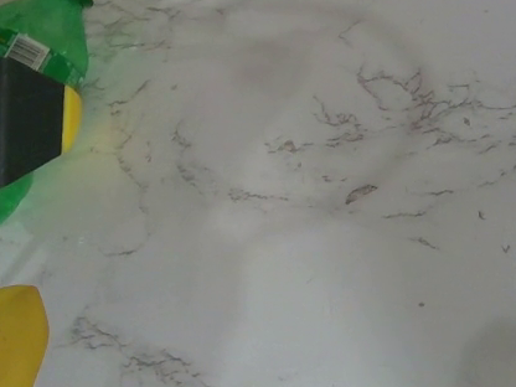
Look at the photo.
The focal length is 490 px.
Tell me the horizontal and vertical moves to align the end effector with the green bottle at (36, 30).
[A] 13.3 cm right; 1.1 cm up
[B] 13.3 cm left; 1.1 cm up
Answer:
B
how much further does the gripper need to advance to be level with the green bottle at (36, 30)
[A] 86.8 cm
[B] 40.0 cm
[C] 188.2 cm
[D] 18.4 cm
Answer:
D
